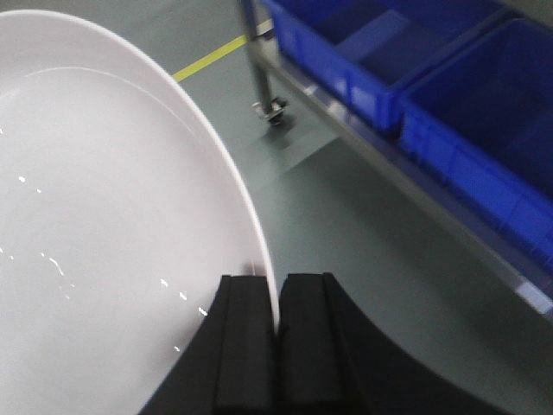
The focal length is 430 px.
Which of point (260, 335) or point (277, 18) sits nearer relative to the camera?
point (260, 335)

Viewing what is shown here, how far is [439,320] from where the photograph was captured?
1128 millimetres

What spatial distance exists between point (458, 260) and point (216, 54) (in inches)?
54.28

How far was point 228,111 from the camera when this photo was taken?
5.679ft

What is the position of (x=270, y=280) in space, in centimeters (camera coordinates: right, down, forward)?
(-0.1, 2.3, 11.3)

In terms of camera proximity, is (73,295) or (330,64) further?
(330,64)

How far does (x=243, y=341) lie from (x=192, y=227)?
0.069 m

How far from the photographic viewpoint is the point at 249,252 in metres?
0.134

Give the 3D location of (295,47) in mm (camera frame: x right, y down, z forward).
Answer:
(59, -376, 1104)

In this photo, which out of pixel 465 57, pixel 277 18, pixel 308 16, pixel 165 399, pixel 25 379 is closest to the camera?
pixel 165 399

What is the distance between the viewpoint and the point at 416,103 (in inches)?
35.25

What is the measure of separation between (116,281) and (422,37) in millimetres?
1201

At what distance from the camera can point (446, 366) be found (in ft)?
3.489

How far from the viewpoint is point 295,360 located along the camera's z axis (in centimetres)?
8.6

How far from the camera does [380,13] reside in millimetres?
1266

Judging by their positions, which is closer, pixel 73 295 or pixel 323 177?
pixel 73 295

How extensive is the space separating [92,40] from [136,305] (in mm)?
95

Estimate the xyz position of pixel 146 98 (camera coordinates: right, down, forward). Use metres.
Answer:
(-0.042, -0.032, 0.146)

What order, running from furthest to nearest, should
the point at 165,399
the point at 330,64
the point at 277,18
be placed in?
1. the point at 277,18
2. the point at 330,64
3. the point at 165,399

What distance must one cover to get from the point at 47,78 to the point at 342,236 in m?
1.202

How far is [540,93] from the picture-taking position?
0.947 meters

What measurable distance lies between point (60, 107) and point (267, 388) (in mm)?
134

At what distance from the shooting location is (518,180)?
0.721m
